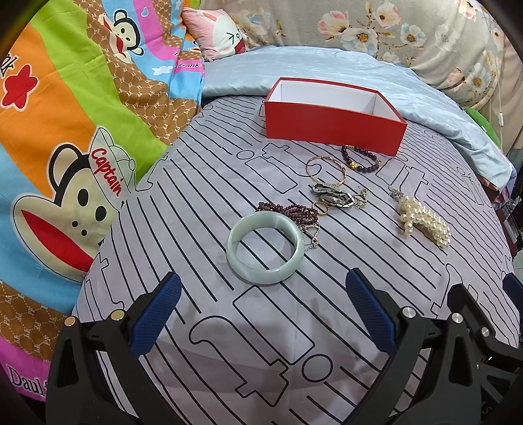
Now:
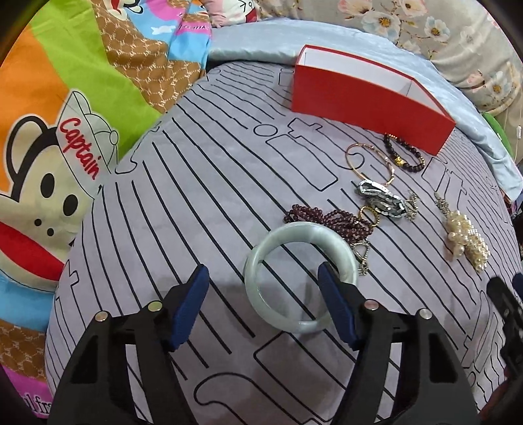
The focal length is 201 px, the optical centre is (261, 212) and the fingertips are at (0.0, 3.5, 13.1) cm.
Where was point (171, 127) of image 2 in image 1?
[176, 156]
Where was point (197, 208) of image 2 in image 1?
[198, 211]
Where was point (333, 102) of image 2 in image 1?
[299, 127]
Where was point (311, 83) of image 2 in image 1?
[278, 115]
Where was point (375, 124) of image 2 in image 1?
[335, 139]
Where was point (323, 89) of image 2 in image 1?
[288, 118]
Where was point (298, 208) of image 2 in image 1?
[263, 204]
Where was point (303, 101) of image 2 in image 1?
[274, 129]
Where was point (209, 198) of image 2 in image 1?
[206, 204]
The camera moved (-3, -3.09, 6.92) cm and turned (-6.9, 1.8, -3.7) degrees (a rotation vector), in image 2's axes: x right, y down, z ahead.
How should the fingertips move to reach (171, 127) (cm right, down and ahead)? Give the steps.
In image 1: (176, 156)
Lens distortion: too large to triangulate
Depth ≈ 20.9 cm
Right of the camera ≈ -10.9 cm
Down from the camera ≈ -10.2 cm
Offset = (right, down, depth) − fingertips = (-10.9, -10.2, 20.9) − (0.0, 3.5, 13.1) = (-10.9, -13.7, 7.8) cm
Between the fingers? no
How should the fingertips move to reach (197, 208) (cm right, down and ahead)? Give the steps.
In image 1: (198, 211)
Lens distortion: small
Corrected for the turn = (198, 211) rotated by (6.9, -1.8, 3.7) degrees = (191, 182)
Parallax in y = 182 − 208 = -26 px
Pixels from centre = 182 − 212 = -30 px
Depth = (focal length × move down − pixels from centre × move ahead) ÷ parallax = (201 × (-3.09) − (-30) × 6.92) ÷ (-26) = (-621.09 − (-207.6)) ÷ (-26) = -413.49 ÷ (-26) = 15.9 cm
Right of the camera = (x − centre x) × depth ÷ focal length = (197 − 261) × 15.9 ÷ 201 = -5.1 cm
Down from the camera = (y − centre y) × depth ÷ focal length = (208 − 212) × 15.9 ÷ 201 = -0.3 cm
Offset = (right, down, depth) − fingertips = (-5.1, -0.3, 15.9) − (0.0, 3.5, 13.1) = (-5.1, -3.8, 2.8) cm
Between the fingers? no
